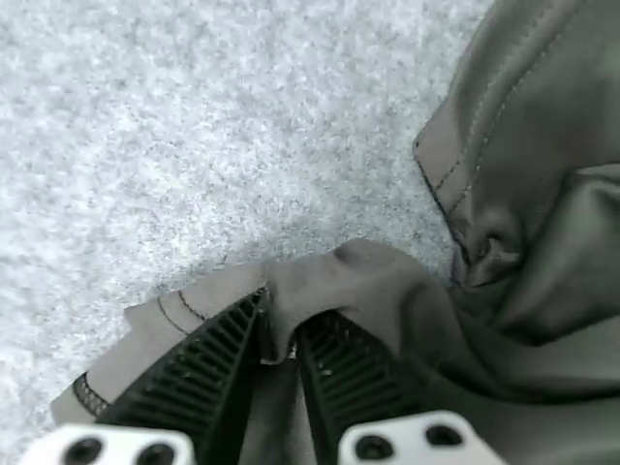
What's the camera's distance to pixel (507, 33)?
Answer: Pixel (507, 33) sits about 11.5 cm away.
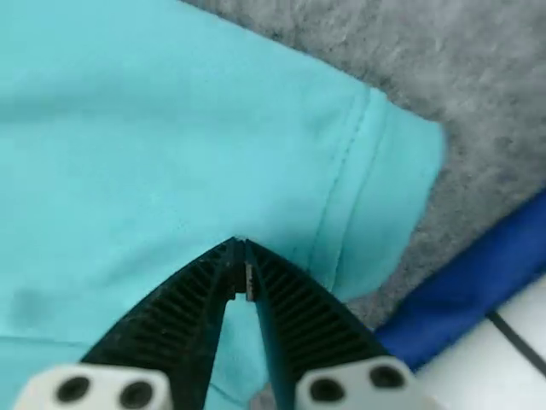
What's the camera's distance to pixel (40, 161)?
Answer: Pixel (40, 161) sits about 12.4 cm away.
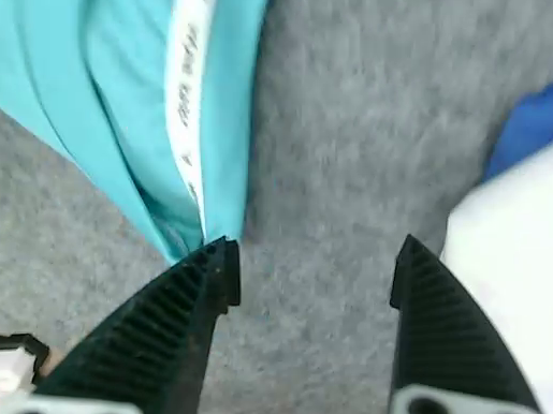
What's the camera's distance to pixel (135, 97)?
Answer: Pixel (135, 97) sits about 16.3 cm away.
